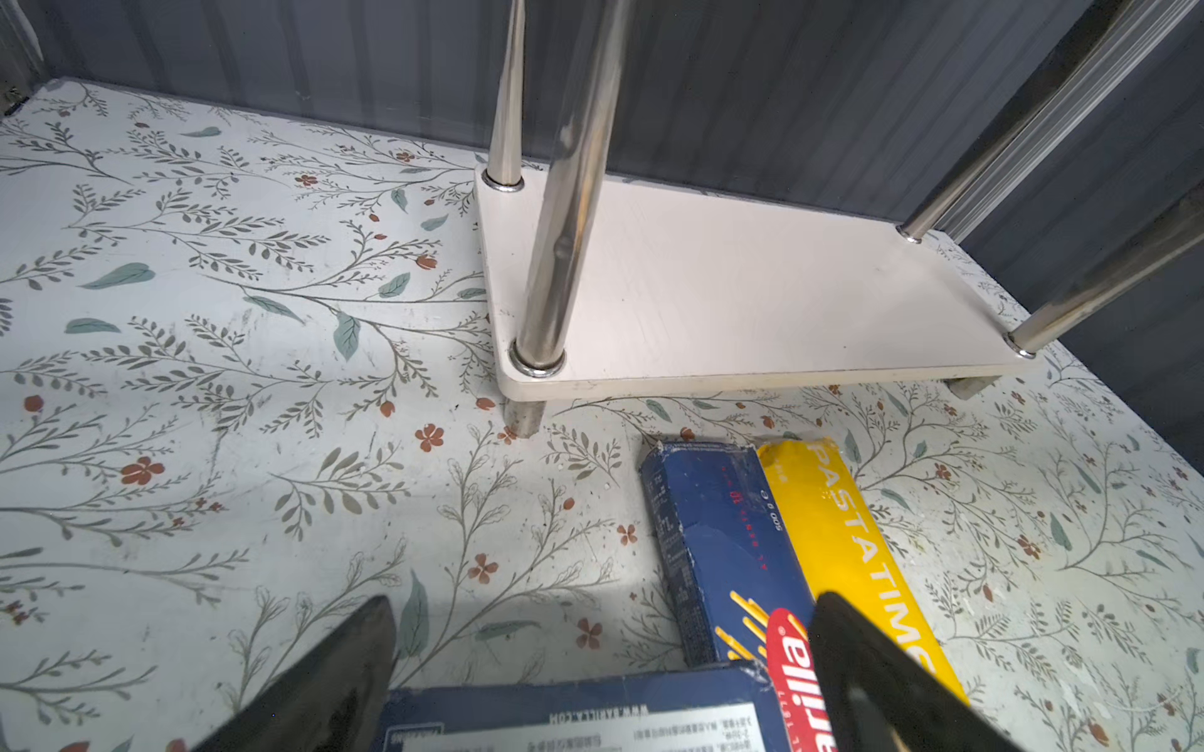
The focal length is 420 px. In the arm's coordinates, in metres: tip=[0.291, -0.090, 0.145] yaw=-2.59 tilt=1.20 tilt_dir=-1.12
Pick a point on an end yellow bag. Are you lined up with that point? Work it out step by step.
End yellow bag: at (846, 562)
Going straight down, the gripper lands at: (553, 670)
Offset right in the image ≈ 0.178 m
Offset up in the image ≈ 0.063 m
Image right, in the arm's axes = (cos(yaw), sin(yaw)) = (cos(-2.59), sin(-2.59)) = (-0.852, -0.524)
Image up, in the arm's axes = (-sin(yaw), cos(yaw)) = (0.524, -0.852)
Move = offset right × image right + offset up × image up = 0.178 × (-0.852, -0.524) + 0.063 × (0.524, -0.852) = (-0.119, -0.147) m
Target = tip + move = (0.291, -0.090) + (-0.119, -0.147) = (0.172, -0.237) m
Length of the move = √((-0.119)² + (-0.147)²) = 0.189 m
Lined up (within 0.02 m)? 0.189 ≥ 0.02, so no
